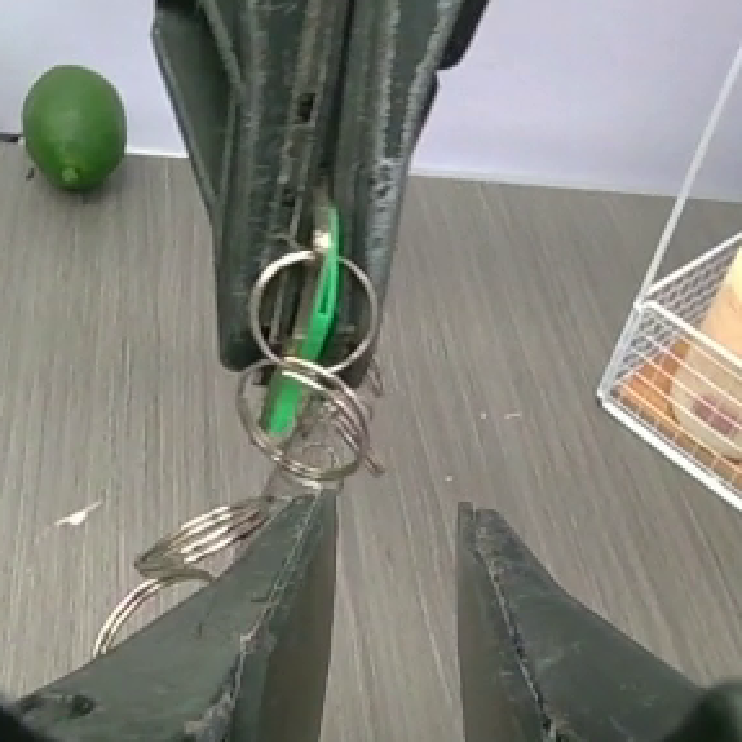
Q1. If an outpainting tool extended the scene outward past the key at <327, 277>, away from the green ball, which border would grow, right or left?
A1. right

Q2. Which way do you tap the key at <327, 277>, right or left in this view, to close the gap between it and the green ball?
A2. left

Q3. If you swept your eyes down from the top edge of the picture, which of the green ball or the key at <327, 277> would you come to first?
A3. the green ball

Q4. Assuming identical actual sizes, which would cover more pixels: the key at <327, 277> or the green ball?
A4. the key

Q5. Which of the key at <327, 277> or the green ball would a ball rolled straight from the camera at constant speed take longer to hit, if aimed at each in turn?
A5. the green ball

